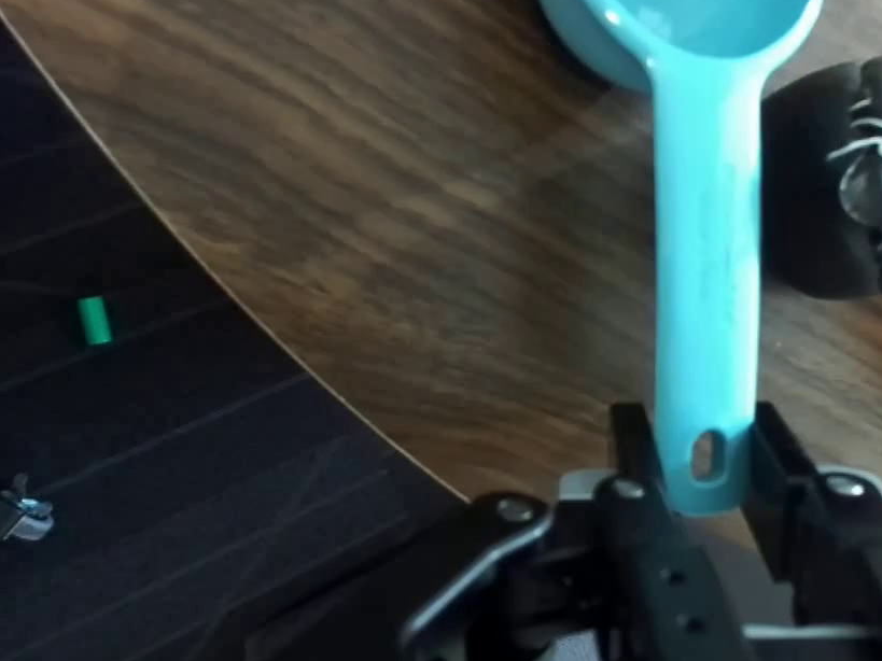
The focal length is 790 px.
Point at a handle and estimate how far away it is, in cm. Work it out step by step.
Pixel: (705, 95)
Opposite edges: (708, 65), (708, 512)
Apparent size = 512 − 65 = 447 px
Physical size ≈ 8.5 cm
Depth = focal length × physical size / apparent size = 790 × 8.5 / 447 = 15.0 cm
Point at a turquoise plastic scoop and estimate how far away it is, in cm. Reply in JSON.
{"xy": [682, 27], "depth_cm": 16.0}
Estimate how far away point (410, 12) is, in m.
0.165
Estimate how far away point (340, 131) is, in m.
0.161
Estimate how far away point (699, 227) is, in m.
0.147
